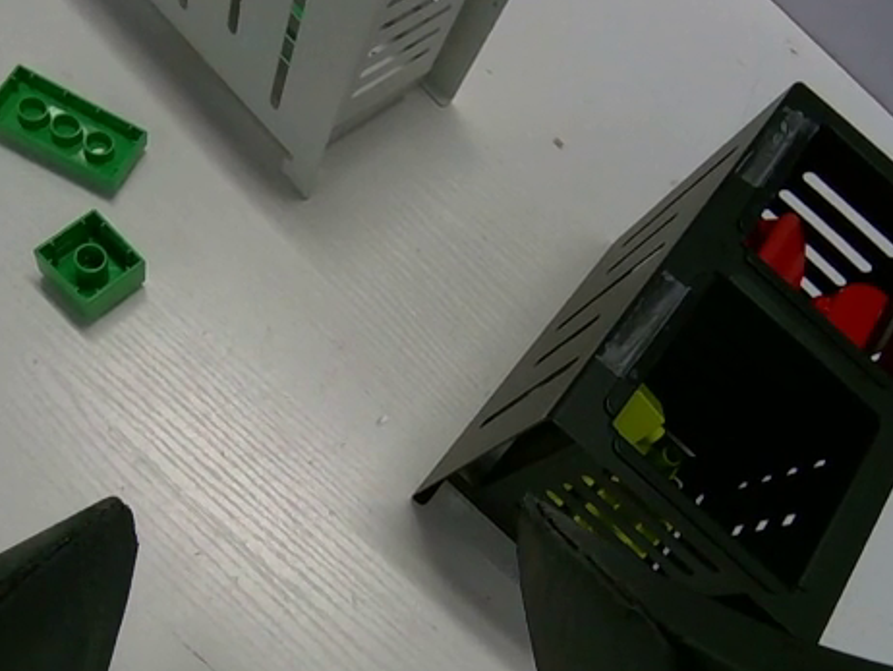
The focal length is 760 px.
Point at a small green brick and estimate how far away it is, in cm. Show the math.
Position in the image: (87, 262)
Edges: (64, 230), (119, 302)
Apparent span = √((119 - 64)² + (302 - 230)²) = 91 px
Physical span ≈ 3.6 cm
Depth = focal length × physical span / apparent span = 760 × 3.6 / 91 = 30.1 cm
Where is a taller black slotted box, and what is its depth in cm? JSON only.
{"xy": [791, 401], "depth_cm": 27.1}
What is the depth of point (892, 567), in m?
0.401
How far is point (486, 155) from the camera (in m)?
0.403
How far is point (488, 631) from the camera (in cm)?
33.5
